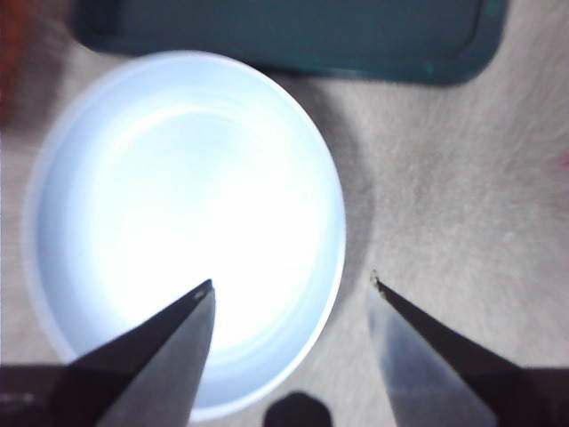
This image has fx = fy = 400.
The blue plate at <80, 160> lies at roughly 26.9 centimeters from the camera.
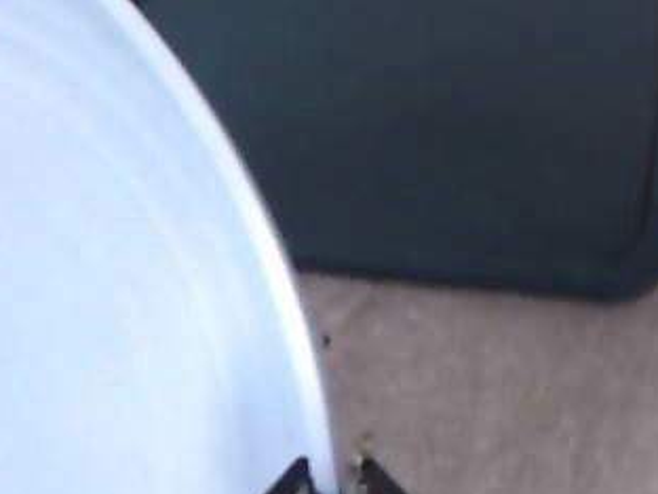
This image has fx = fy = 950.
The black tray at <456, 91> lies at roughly 37.2 centimeters from the camera.
